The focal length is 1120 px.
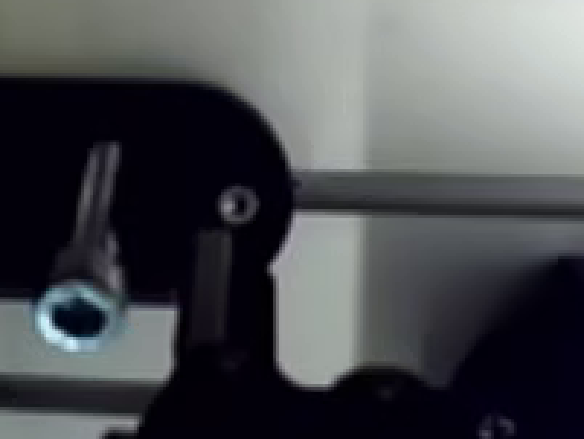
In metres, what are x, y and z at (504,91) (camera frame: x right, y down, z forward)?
(0.044, -0.026, 0.227)

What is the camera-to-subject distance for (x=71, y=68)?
0.728 ft

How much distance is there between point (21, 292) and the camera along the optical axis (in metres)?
0.223

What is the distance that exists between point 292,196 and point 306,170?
0.036 ft

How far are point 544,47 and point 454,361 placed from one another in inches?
2.86

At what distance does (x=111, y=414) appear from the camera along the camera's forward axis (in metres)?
0.248

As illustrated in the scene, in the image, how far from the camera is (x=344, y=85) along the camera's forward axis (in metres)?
0.226

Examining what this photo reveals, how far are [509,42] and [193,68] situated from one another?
65mm

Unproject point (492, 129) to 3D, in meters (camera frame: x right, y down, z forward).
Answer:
(0.042, -0.019, 0.230)

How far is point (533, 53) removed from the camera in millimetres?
225

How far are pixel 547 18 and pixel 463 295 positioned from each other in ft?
0.206

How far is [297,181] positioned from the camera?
0.785 feet

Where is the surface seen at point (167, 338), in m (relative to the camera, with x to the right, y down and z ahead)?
(-0.027, 0.026, 0.243)

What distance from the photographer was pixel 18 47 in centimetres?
22.0

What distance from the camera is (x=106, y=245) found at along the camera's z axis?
18.7 cm

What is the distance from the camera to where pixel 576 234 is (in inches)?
9.41
